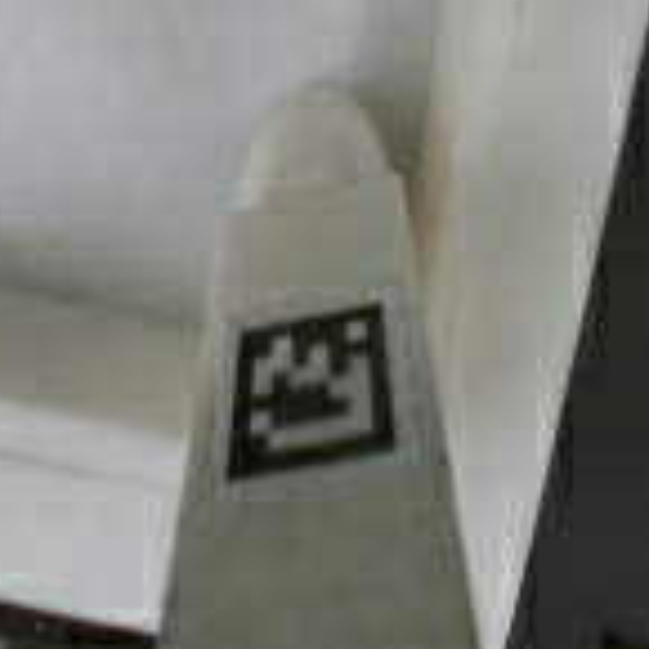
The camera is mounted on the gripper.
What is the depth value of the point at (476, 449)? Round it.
14 cm
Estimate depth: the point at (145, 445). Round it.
14 cm
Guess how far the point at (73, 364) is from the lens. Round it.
15 cm
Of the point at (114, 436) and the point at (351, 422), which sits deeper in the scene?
The point at (114, 436)
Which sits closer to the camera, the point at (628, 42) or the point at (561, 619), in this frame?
The point at (628, 42)
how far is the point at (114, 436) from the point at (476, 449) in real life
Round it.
7 cm
